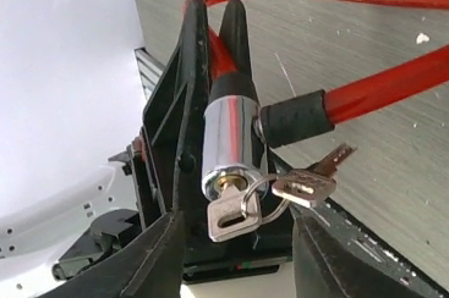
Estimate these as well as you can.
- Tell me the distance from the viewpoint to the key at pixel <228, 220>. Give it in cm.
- 16.4 cm
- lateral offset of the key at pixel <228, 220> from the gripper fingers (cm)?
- Left: 0.4 cm
